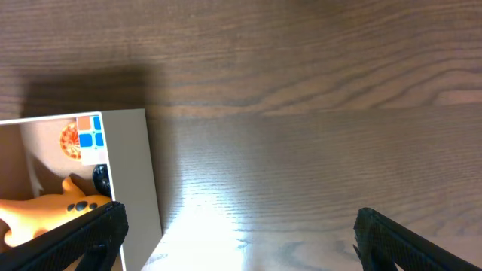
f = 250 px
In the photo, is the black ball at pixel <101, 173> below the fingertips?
No.

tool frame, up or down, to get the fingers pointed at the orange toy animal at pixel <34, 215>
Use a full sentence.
For pointing at the orange toy animal at pixel <34, 215>, the required vertical shift in the gripper frame is down.

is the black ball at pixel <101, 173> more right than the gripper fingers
no

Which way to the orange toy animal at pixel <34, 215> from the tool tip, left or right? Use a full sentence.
For alignment with the orange toy animal at pixel <34, 215>, the direction of travel is left.

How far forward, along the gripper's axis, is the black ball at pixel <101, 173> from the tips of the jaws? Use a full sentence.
The gripper's remaining advance to be level with the black ball at pixel <101, 173> is 0.19m.

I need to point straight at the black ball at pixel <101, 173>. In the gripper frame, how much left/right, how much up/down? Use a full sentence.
To line the gripper up with the black ball at pixel <101, 173> in its own frame, it should move 0.18m left and 0.10m down.

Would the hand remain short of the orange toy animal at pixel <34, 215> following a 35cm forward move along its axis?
no

